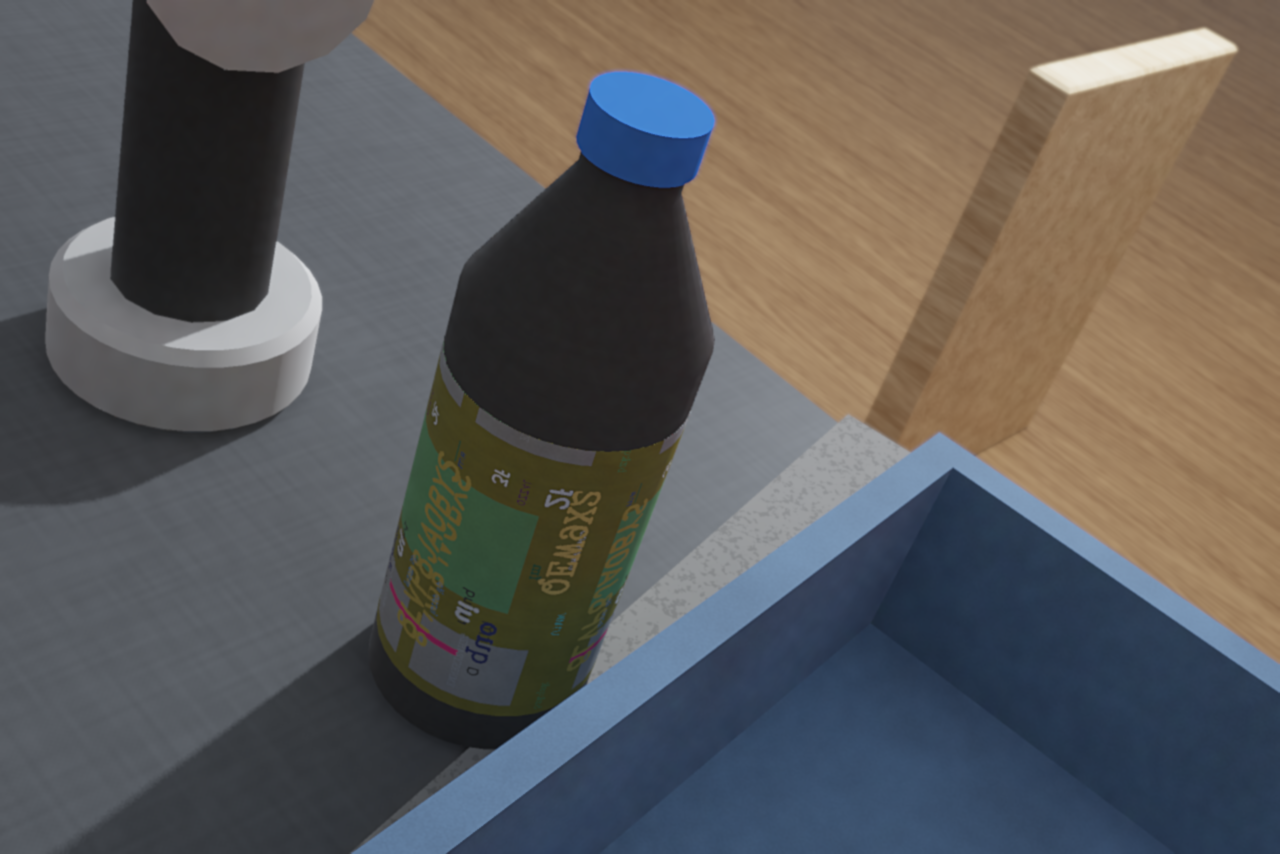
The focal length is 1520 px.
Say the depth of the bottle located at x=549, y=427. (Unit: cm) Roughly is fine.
37
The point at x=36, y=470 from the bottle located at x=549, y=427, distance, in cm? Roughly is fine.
20
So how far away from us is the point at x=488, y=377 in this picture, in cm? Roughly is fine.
37
